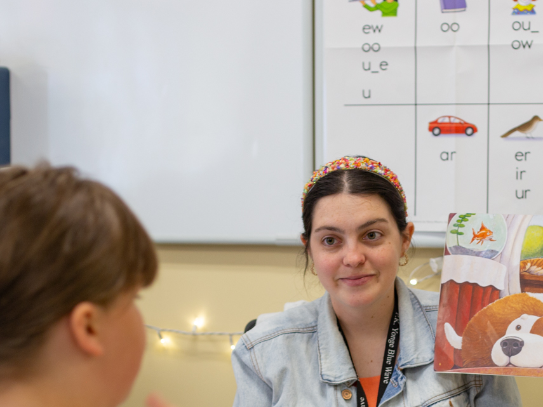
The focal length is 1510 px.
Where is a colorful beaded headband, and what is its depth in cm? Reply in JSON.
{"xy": [354, 166], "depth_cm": 262.4}
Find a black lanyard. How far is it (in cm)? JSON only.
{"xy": [364, 402], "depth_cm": 261.7}
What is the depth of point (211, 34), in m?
3.28
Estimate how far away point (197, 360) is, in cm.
342.2
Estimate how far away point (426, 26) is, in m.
3.12
